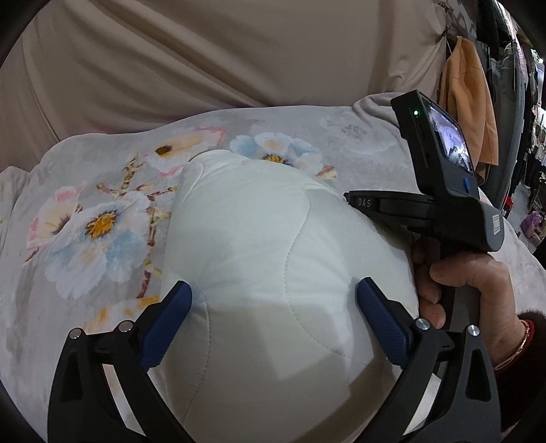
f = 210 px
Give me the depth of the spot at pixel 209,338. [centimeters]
9.7
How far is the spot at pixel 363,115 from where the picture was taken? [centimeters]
51.9
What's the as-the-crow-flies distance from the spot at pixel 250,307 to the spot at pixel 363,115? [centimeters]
61.8
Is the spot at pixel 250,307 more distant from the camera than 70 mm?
Yes
